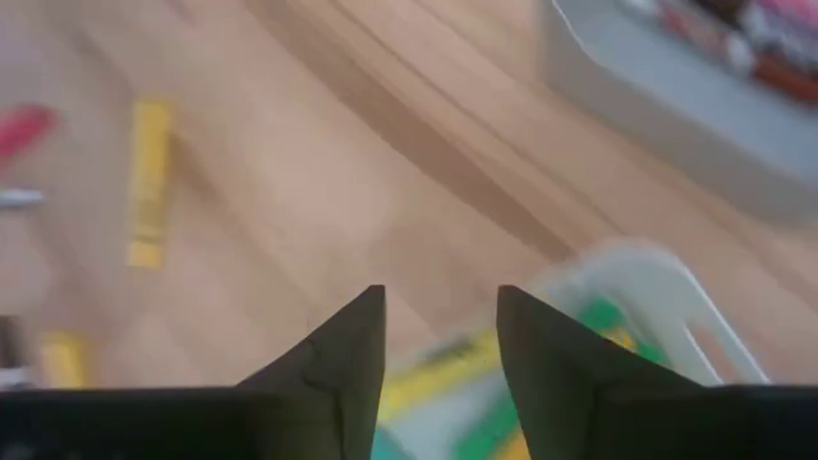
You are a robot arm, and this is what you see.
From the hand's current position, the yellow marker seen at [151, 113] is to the left.
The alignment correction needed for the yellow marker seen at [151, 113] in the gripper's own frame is 218 millimetres left and 29 millimetres up.
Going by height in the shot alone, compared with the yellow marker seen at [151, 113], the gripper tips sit lower.
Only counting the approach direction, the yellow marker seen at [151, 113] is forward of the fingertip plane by 252 millimetres.
